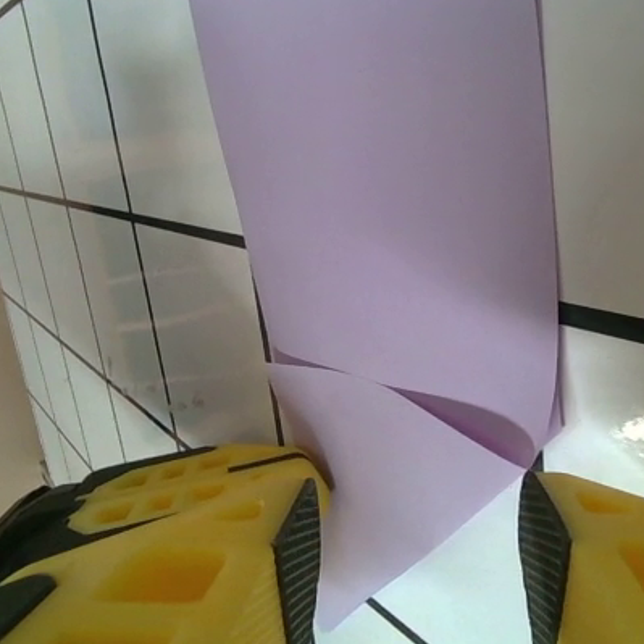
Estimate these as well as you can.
Side offset from my fingertips to the paper at pixel (368, 31)?

Left 10 millimetres

My hand camera: how far up or down to the paper at pixel (368, 31) from my aim?

Up 59 millimetres

Approach-axis distance from fingertips to the paper at pixel (368, 31), please.

Roughly 64 millimetres

